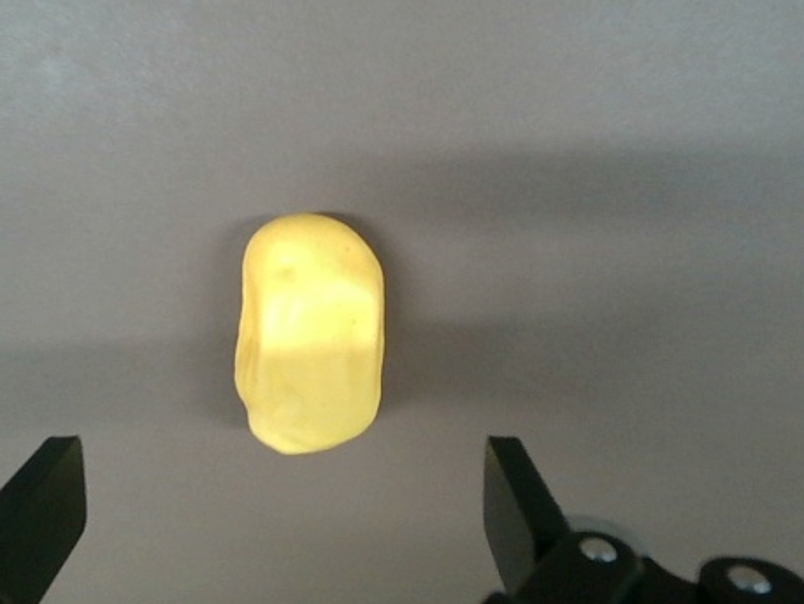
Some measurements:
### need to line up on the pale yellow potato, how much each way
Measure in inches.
Needs 0.2 inches right and 1.4 inches up to point at the pale yellow potato.

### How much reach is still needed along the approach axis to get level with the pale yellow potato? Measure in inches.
Still 2.8 inches.

